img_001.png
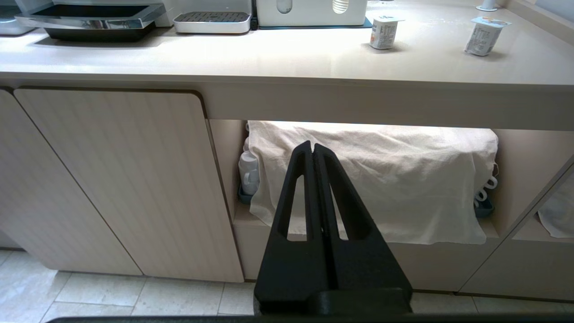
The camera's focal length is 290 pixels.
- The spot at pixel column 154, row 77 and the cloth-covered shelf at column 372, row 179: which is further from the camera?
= cloth-covered shelf at column 372, row 179
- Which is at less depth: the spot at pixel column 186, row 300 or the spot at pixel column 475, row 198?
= spot at pixel column 475, row 198
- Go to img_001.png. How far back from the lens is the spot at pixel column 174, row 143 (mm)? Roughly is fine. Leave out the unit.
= 672
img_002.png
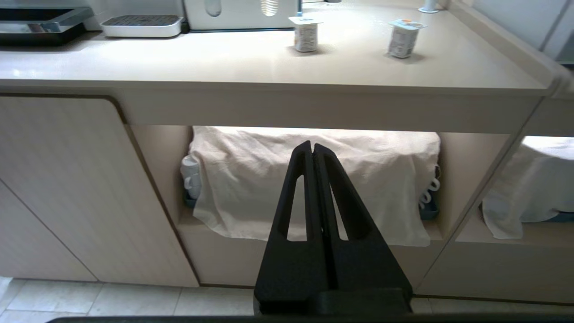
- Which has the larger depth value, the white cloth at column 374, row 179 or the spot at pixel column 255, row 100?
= white cloth at column 374, row 179
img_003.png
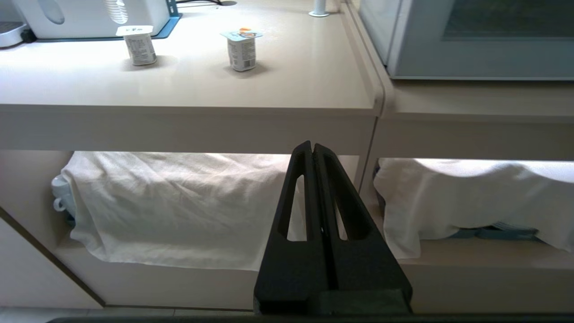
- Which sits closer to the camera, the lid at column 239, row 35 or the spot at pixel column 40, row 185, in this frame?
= lid at column 239, row 35
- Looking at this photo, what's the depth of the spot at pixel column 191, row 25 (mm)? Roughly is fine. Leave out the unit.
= 754
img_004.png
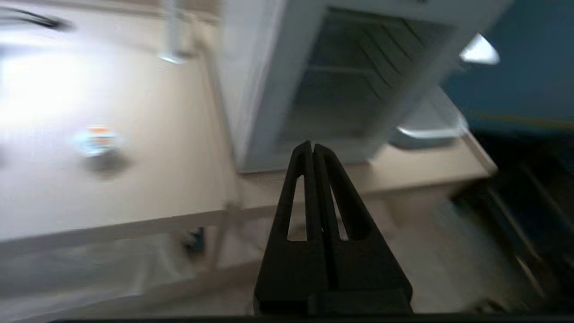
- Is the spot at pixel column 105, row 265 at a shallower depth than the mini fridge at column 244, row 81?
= No
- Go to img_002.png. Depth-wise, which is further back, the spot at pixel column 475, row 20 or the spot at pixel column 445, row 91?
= spot at pixel column 475, row 20
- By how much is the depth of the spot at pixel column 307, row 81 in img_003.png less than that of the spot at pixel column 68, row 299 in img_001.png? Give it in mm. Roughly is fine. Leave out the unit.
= 629
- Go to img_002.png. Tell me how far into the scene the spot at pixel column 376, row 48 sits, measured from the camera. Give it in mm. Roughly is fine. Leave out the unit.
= 660
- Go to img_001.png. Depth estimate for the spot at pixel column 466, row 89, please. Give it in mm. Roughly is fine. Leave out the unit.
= 540
